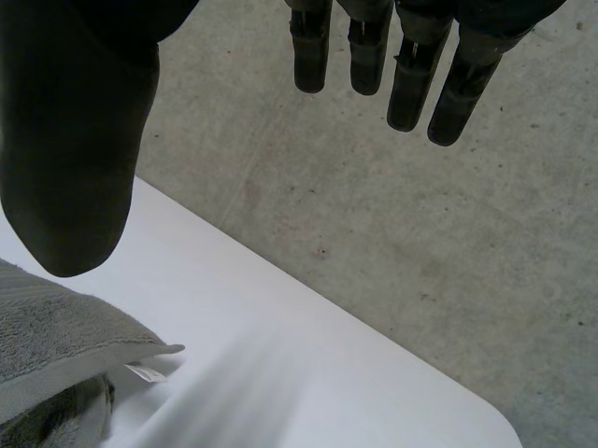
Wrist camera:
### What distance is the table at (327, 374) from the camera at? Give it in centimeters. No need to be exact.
49

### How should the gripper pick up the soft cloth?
Pinch a fold of it gently and lift slowly so that it doesn't snag or drag.

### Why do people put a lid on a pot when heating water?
A lid traps heat and steam, so the water boils sooner.

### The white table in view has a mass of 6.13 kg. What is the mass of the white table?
The white table has a mass of 6.13 kg.

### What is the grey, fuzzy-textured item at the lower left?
It is a grey towel.

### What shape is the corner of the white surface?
Rounded

